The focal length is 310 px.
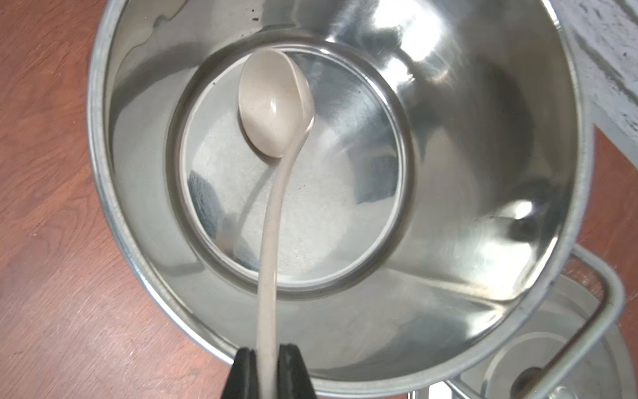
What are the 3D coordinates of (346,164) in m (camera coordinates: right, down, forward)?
(0.025, -0.035, 0.324)

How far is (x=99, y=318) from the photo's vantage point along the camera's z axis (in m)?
0.261

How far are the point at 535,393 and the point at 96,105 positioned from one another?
24.2 centimetres

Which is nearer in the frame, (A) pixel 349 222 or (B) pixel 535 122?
(B) pixel 535 122

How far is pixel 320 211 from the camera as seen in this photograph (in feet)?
1.035

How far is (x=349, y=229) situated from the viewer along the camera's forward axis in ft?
1.055

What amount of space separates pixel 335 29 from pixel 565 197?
21.6cm

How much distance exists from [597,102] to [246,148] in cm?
44.5

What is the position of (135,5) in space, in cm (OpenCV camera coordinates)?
(-9.4, -9.3, 14.1)

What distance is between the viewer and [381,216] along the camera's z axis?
1.084ft

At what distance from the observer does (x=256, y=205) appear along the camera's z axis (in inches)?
11.75

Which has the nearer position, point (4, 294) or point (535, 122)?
point (535, 122)

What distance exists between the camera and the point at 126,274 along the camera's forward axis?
0.880ft

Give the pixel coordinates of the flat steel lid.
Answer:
(504, 392)

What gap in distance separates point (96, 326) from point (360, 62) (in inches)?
13.84

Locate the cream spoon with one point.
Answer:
[274,104]

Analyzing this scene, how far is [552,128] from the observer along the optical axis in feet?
0.663

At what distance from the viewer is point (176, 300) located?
0.130 metres
